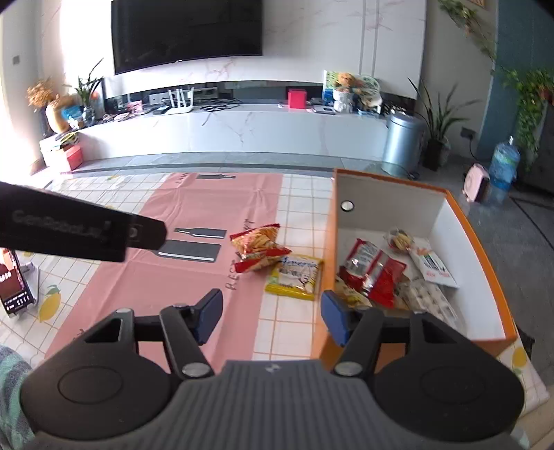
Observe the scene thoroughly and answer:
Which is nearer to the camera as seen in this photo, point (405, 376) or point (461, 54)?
point (405, 376)

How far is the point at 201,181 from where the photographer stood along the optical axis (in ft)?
1.979

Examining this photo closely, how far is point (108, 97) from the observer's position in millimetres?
1757

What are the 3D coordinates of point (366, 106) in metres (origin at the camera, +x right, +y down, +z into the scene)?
(0.672, -0.934, 1.649)

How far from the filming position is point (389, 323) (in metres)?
0.083

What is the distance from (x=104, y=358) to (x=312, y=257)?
368 millimetres

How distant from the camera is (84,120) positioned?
1680 millimetres

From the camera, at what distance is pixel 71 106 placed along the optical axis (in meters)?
1.645

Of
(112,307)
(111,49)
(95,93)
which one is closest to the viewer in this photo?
(112,307)

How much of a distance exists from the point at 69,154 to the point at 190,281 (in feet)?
7.412

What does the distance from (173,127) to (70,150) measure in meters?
1.059

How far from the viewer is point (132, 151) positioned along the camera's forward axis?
6.015 feet

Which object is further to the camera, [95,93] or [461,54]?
[95,93]

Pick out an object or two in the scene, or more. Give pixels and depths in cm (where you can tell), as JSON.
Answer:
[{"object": "red bag", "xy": [258, 251], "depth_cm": 36.2}, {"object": "box", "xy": [327, 270]}, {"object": "yellow packet", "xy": [296, 275], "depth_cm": 36.3}]

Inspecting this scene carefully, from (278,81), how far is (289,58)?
217 millimetres

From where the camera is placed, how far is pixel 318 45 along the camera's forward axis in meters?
1.483

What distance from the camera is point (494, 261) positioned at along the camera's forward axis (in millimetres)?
947

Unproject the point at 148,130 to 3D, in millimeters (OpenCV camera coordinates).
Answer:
(-964, -794, 1719)
